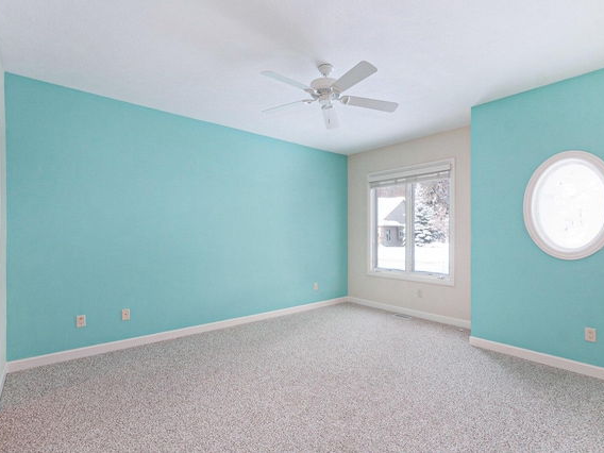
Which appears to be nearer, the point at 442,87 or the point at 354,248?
the point at 442,87

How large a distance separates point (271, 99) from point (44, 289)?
276 cm

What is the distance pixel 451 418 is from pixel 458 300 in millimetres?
2428

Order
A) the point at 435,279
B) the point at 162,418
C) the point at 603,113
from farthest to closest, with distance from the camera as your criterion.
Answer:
the point at 435,279 > the point at 603,113 > the point at 162,418

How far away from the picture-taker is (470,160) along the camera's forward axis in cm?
401

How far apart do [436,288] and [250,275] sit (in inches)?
99.4

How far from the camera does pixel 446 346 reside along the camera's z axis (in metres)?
3.62

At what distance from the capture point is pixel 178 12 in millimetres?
2154

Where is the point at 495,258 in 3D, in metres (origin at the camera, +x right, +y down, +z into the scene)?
(1.99, 0.33, 3.51)

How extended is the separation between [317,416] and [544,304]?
238cm

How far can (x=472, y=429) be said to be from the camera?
6.91 ft

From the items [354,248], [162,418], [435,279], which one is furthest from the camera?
[354,248]

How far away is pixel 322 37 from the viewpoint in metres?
2.39

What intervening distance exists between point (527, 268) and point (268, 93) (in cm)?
301

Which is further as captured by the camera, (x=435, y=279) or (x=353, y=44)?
(x=435, y=279)

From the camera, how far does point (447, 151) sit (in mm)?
4525

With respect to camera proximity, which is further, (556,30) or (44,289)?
(44,289)

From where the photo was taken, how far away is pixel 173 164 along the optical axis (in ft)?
13.1

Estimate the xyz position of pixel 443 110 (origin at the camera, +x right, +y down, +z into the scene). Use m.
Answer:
(1.56, -1.28, 3.76)

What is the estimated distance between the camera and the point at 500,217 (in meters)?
3.47

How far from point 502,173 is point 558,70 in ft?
3.24

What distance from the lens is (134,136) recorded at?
12.2 feet

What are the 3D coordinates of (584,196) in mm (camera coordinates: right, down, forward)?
(2642, -284, 3171)
